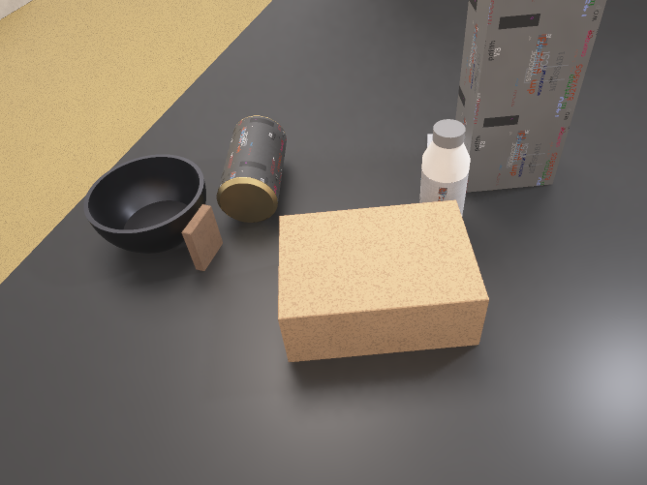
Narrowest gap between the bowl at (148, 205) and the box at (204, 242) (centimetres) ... 0.8 cm
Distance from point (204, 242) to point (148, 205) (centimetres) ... 12.4 cm
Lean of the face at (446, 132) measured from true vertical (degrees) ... 89°
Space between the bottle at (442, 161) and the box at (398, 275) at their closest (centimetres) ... 2.1 cm
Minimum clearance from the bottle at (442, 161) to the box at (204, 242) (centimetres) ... 21.7 cm
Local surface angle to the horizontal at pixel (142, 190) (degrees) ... 62°
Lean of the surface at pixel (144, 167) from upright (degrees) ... 7°
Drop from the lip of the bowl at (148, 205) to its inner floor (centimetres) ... 5.0 cm
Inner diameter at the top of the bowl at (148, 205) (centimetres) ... 11.6 cm
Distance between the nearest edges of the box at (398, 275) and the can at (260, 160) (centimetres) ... 5.8 cm
